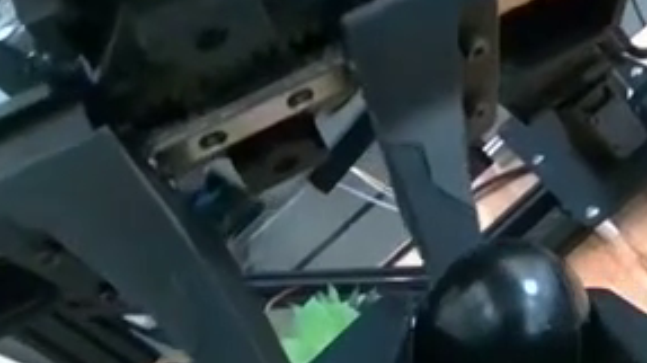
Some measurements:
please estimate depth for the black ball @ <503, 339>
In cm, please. 9.3
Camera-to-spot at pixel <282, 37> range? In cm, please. 14.2
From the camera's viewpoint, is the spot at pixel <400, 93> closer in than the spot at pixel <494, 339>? No
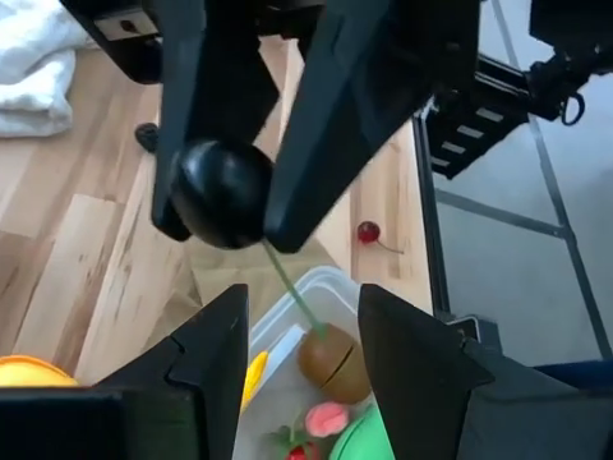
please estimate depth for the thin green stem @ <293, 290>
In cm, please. 30.2
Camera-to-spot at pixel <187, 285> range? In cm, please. 34.6
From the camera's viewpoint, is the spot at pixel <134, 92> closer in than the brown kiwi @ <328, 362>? No
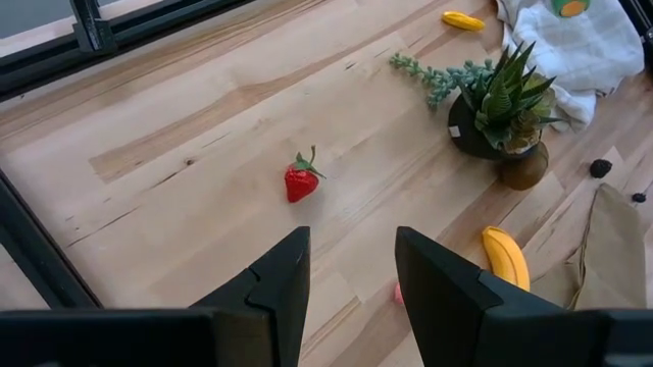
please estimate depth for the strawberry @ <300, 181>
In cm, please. 30.3
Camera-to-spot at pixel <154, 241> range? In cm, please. 27.3
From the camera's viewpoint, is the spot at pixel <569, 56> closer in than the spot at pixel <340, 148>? No
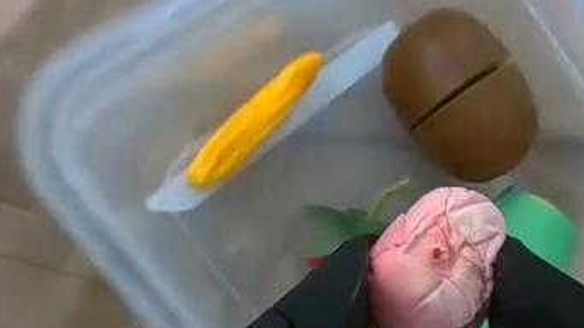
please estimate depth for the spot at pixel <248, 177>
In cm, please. 20.5
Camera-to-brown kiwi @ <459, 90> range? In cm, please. 18.8
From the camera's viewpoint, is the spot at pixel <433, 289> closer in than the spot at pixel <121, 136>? Yes
